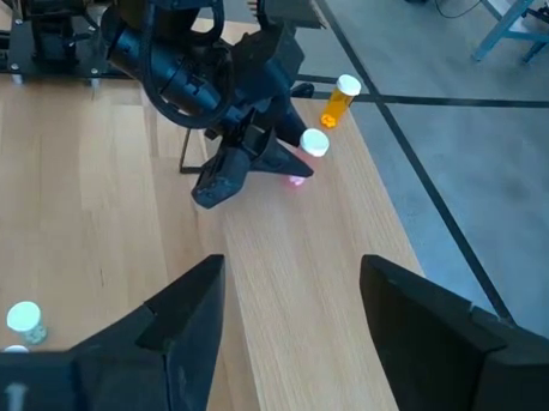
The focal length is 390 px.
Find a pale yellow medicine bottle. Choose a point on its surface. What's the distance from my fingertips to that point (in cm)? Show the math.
Where the fingertips would meet: at (290, 278), depth ~ 10.9 cm
Pale yellow medicine bottle: at (345, 91), depth ~ 43.0 cm
Ahead = object depth - fingertip depth = 43.0 - 10.9 = 32.1 cm
Right of the fingertips ~ 9.3 cm
Down from the fingertips ~ -15.5 cm
Total distance = sqrt(ahead**2 + right**2 + down**2) = sqrt(32.1**2 + 9.3**2 + (-15.5)**2) = 36.8 cm
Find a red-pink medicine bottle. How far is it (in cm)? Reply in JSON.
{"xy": [314, 141], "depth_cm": 38.1}
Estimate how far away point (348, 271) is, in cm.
36.5
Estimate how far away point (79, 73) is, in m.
0.583
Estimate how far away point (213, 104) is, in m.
0.318
